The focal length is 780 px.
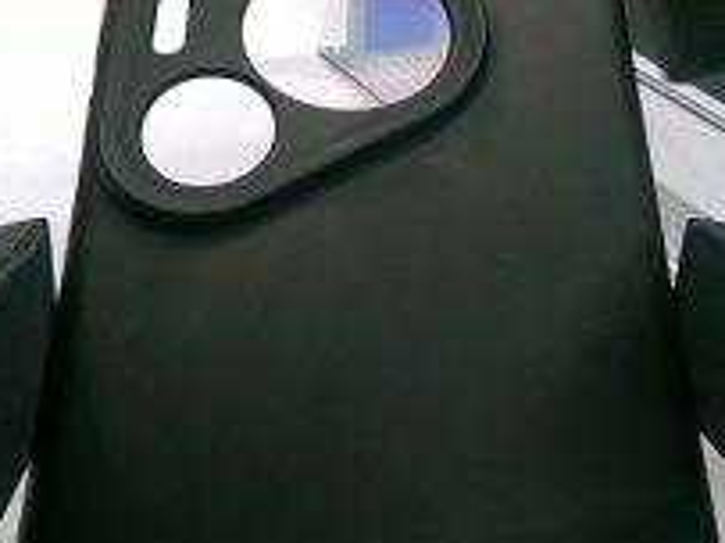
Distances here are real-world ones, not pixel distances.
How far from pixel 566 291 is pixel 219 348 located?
4.1 centimetres

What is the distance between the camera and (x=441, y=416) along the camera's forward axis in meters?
0.09

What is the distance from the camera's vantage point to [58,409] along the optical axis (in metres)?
0.09

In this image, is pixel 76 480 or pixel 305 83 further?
pixel 305 83

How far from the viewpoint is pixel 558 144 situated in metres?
0.10

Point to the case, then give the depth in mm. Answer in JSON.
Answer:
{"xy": [348, 344], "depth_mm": 89}

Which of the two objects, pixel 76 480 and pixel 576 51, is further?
pixel 576 51

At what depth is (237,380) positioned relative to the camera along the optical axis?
0.283 feet

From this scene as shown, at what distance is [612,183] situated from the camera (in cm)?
9.9

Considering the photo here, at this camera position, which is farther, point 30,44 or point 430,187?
point 30,44

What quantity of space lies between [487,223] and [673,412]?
0.03 m

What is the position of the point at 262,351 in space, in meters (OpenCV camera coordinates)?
(-0.012, 0.009, 0.088)

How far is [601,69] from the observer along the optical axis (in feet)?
0.34

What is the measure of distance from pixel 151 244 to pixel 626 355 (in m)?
0.06

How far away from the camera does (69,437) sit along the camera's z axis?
0.08 metres

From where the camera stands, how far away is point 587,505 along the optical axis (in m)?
0.09

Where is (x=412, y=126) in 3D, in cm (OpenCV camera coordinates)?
(0.6, -1.8, 9.7)
